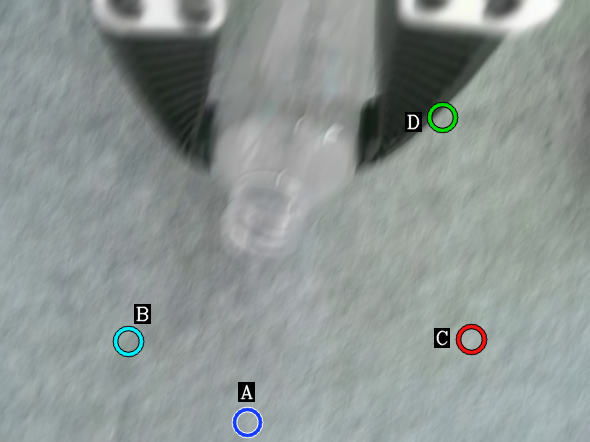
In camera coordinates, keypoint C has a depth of 29.8 cm.
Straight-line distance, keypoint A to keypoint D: 24.1 cm.
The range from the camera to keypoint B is 26.3 cm.
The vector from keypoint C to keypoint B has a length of 23.5 cm.
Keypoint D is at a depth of 24.1 cm.
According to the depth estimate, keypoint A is 29.6 cm from the camera.
